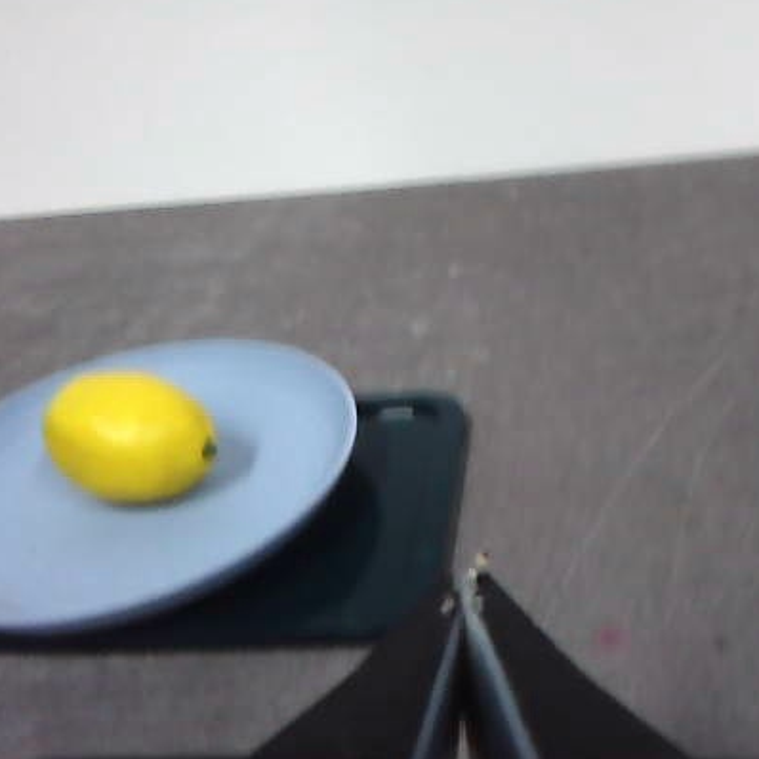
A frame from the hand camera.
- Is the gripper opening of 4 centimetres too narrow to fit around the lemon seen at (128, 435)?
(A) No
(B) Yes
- (B) Yes
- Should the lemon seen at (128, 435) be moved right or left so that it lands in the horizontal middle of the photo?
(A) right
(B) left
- (A) right
